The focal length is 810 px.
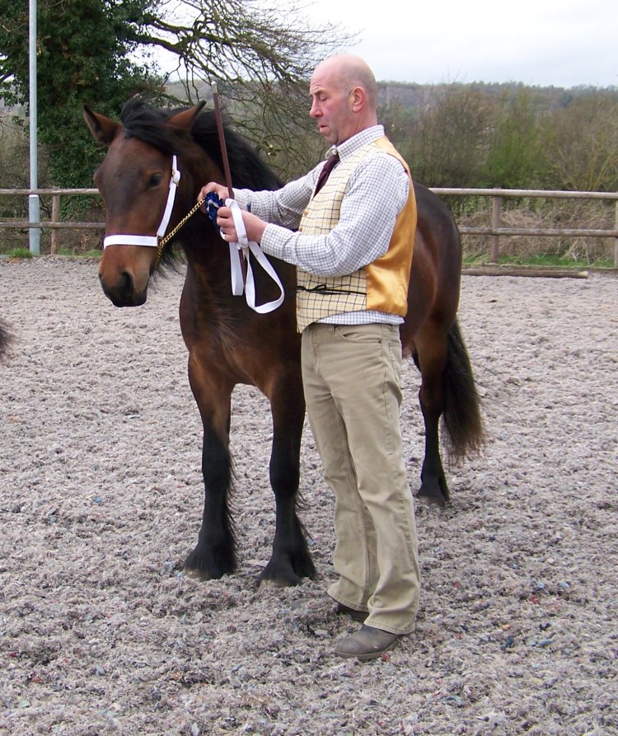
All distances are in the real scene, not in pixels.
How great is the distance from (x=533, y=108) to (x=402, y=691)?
53.6 ft

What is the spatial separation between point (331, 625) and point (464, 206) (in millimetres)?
11888

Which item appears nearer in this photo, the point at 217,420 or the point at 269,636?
the point at 269,636

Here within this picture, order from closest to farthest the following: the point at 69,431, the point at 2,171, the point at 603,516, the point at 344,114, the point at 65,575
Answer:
the point at 344,114 → the point at 65,575 → the point at 603,516 → the point at 69,431 → the point at 2,171

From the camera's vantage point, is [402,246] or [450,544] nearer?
[402,246]

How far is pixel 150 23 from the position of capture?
53.3ft

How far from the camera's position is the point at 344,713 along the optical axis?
92.0 inches

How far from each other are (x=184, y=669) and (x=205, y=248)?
1508 mm

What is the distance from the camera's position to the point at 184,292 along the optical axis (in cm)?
328

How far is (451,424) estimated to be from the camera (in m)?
4.47

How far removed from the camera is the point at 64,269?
1155cm

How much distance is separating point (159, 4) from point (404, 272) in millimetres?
15547

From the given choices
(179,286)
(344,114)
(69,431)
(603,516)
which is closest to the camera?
(344,114)

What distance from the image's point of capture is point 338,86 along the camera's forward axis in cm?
244

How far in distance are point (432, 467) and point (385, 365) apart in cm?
191

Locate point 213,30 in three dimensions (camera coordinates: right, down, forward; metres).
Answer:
(-1.87, -6.58, 15.71)

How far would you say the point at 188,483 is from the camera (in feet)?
14.5

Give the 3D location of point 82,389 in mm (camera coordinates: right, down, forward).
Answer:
(-1711, 162, 6098)

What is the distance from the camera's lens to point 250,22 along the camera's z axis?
15359mm

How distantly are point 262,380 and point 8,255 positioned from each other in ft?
35.8

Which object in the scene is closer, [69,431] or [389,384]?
[389,384]

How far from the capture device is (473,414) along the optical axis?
4.43 m

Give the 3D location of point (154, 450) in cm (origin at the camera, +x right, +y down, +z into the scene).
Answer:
(-94, 50, 493)
